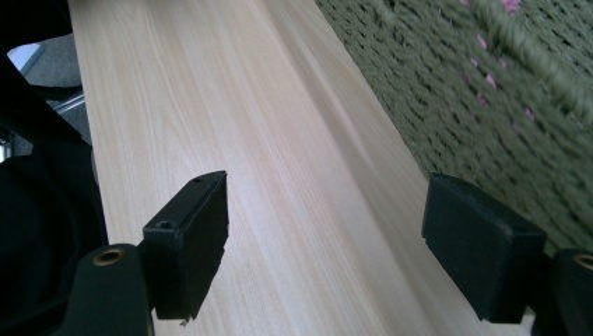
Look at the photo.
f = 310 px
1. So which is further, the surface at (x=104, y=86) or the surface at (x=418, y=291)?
The surface at (x=104, y=86)
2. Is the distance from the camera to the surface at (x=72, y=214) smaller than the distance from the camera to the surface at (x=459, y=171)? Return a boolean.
False
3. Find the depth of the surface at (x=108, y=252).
Around 6.6 cm
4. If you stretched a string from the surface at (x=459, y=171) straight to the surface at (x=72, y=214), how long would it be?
Around 36.2 cm
